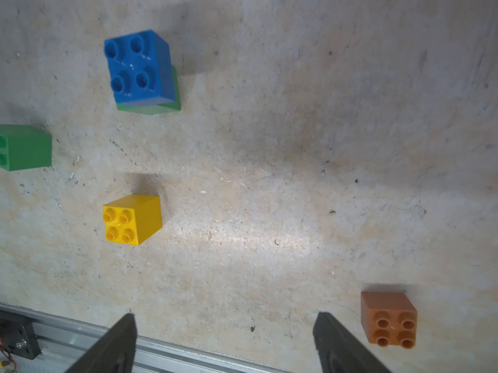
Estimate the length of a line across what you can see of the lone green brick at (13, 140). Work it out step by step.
Actual size ≈ 4.3 cm
Opposite edges: (13, 170), (14, 124)
Apparent size = sqrt((14 - 13)^2 + (170 - 124)^2) = 46 px
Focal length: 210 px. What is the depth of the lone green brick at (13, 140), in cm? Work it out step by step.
Distance = focal length * actual size / apparent size = 210 * 4.3 / 46 = 19.6 cm
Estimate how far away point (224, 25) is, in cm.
15.3
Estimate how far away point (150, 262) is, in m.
0.232
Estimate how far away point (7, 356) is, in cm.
35.3
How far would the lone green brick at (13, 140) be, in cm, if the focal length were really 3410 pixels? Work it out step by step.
Distance = focal length * actual size / apparent size = 3410 * 4.3 / 46 = 318.8 cm
